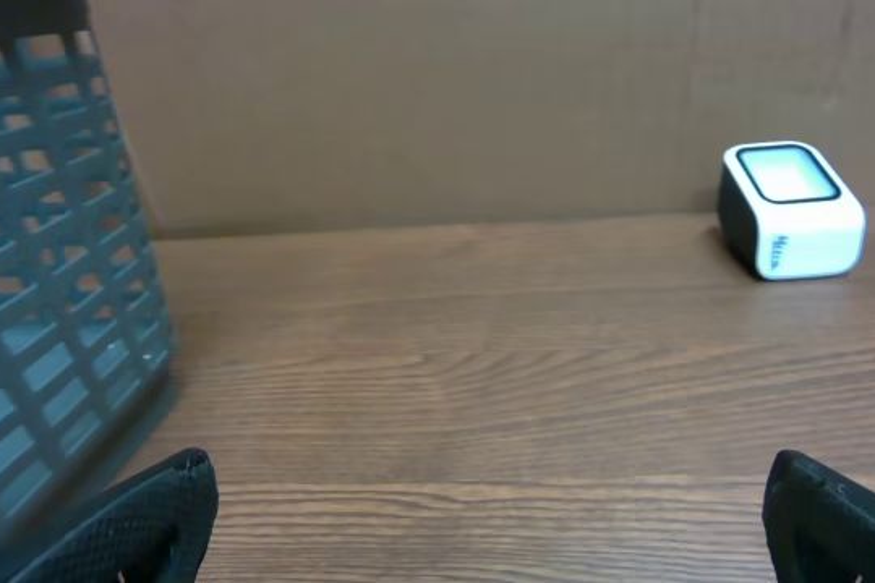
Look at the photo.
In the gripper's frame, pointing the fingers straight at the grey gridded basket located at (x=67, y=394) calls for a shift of 8.6 in to the left and 3.8 in down.
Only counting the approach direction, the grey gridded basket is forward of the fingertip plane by 5.9 in.
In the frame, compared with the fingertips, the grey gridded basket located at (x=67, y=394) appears higher.
